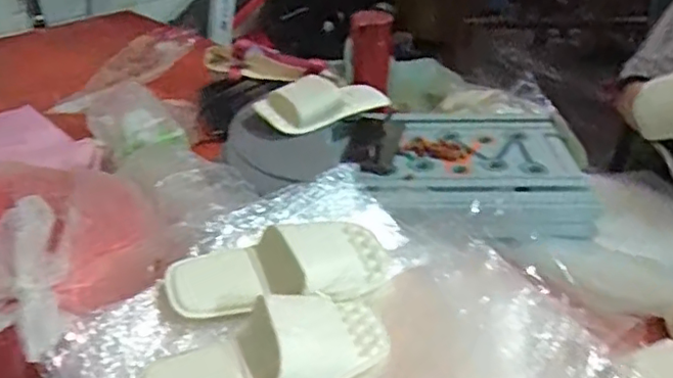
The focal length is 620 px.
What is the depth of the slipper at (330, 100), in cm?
92.9
